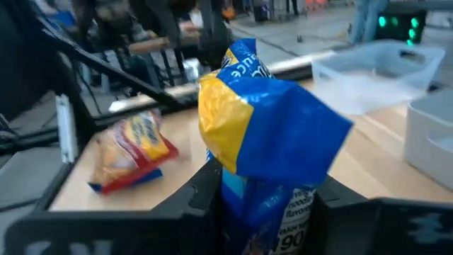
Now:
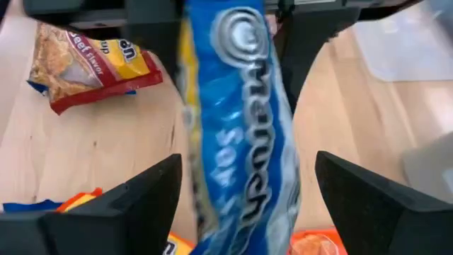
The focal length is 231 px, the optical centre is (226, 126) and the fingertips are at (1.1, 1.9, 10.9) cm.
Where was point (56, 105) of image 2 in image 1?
[106, 189]
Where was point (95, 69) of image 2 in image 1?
[133, 156]
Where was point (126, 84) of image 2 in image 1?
[154, 163]
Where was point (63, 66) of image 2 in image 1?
[112, 159]
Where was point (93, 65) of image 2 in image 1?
[131, 153]
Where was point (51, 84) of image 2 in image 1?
[104, 174]
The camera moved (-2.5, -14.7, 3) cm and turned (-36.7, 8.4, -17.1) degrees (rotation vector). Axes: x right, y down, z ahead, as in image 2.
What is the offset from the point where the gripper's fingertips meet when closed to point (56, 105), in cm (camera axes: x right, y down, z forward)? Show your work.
Match in image 1: (106, 189)
Lens distortion: small
Corrected for the turn = (106, 189) rotated by (36.7, -8.4, 17.1) degrees = (53, -18)
Shift in y = -18 - 105 = -123 px
Pixels from centre = -18 - 126 = -144 px
Depth = (focal length * move down - pixels from centre * move ahead) / shift = (231 * (-14.7) - (-144) * 3) / (-123) = (-3395.7 - (-432)) / (-123) = -2963.7 / (-123) = 24.1 cm
Right of the camera: about -18.0 cm
Down from the camera: about -2.3 cm
From the fingertips = (right, down, depth) - fingertips = (-18.0, -2.3, 24.1) - (1.1, 1.9, 10.9) = (-19.1, -4.2, 13.2) cm
Between the fingers? no
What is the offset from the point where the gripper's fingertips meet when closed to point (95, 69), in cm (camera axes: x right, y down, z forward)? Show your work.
Match in image 1: (133, 156)
Lens distortion: small
Corrected for the turn = (133, 156) rotated by (36.7, -8.4, 17.1) degrees = (87, -53)
Shift in y = -53 - 69 = -122 px
Pixels from centre = -53 - 126 = -179 px
Depth = (focal length * move down - pixels from centre * move ahead) / shift = (231 * (-14.7) - (-179) * 3) / (-122) = (-3395.7 - (-537)) / (-122) = -2858.7 / (-122) = 23.4 cm
Right of the camera = (x - centre x) * depth / focal length = (95 - 226) * 23.4 / 231 = -13.3 cm
Down from the camera = (y - centre y) * depth / focal length = (69 - 126) * 23.4 / 231 = -5.8 cm
From the fingertips = (right, down, depth) - fingertips = (-13.3, -5.8, 23.4) - (1.1, 1.9, 10.9) = (-14.4, -7.7, 12.5) cm
Between the fingers? no
